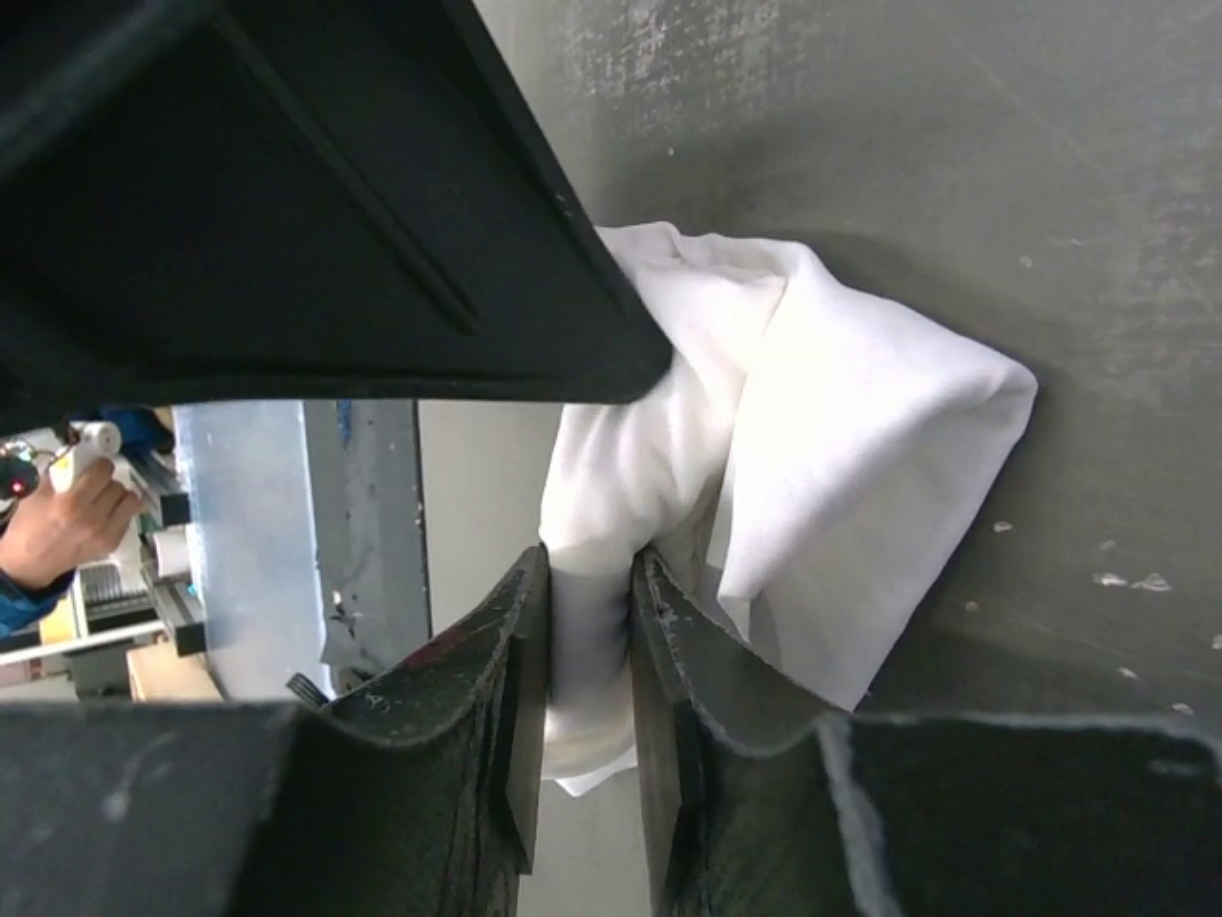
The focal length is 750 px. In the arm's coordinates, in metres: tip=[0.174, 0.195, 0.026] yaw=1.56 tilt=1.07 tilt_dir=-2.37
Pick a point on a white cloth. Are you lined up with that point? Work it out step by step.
White cloth: pixel (846, 428)
Going straight down, the gripper lands at: (657, 549)
Gap right in the picture ≈ 0.053 m
Gap up in the picture ≈ 0.034 m
Picture right, in the arm's axes = (cos(yaw), sin(yaw)) = (cos(1.56), sin(1.56)) = (0.011, 1.000)
Picture up, in the arm's axes = (-sin(yaw), cos(yaw)) = (-1.000, 0.011)
Move = gap right × picture right + gap up × picture up = 0.053 × (0.011, 1.000) + 0.034 × (-1.000, 0.011) = (-0.033, 0.053) m
Target = tip + move = (0.174, 0.195) + (-0.033, 0.053) = (0.141, 0.248) m
Length of the move = √((-0.033)² + 0.053²) = 0.062 m
Lined up (within 0.02 m)? 0.062 ≥ 0.02, so no
